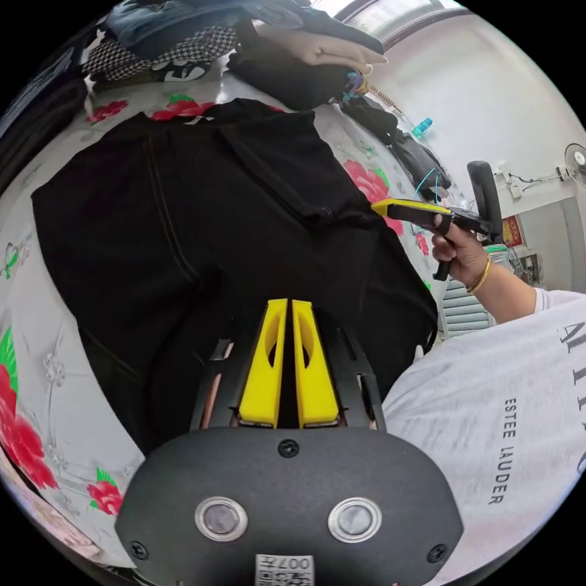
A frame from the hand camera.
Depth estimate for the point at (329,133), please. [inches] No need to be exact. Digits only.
15

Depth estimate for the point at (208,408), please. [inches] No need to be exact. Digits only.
2

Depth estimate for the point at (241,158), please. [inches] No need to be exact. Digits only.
9

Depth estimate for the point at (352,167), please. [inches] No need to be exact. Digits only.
15

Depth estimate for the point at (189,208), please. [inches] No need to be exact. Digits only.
7

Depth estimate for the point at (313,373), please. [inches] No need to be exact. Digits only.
3

